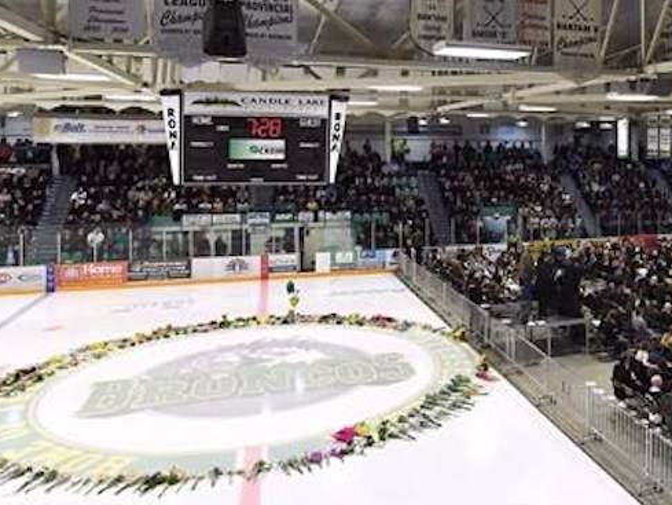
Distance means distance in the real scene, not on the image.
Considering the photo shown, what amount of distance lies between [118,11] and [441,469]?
6144 mm

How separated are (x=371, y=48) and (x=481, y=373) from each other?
17.8 ft

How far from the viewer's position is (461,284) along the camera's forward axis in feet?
53.6

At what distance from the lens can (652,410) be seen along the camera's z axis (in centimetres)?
867

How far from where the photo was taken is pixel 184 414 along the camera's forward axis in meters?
9.61

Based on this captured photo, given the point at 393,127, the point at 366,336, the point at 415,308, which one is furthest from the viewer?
the point at 393,127

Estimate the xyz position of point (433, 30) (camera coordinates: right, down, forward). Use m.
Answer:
(1.26, -2.86, 8.50)

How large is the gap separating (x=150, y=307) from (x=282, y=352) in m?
6.09

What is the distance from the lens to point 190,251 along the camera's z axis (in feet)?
70.6

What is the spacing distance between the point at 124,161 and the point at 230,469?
2190 centimetres

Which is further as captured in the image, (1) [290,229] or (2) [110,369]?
(1) [290,229]

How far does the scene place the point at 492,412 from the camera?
928cm

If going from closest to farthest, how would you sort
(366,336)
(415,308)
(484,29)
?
(484,29) < (366,336) < (415,308)

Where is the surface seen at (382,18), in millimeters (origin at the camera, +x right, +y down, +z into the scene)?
(1110, -5539, 15619)

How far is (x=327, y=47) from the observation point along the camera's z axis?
19.0 meters

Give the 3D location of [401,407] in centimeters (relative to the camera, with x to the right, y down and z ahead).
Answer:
(95, 222, 955)

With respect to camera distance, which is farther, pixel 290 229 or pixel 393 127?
pixel 393 127

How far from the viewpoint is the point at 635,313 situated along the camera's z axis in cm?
1219

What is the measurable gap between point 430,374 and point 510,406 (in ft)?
5.81

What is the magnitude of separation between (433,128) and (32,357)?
24116mm

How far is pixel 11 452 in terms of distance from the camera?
850 cm

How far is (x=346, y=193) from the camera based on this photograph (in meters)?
26.8

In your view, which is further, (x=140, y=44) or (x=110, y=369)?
(x=110, y=369)
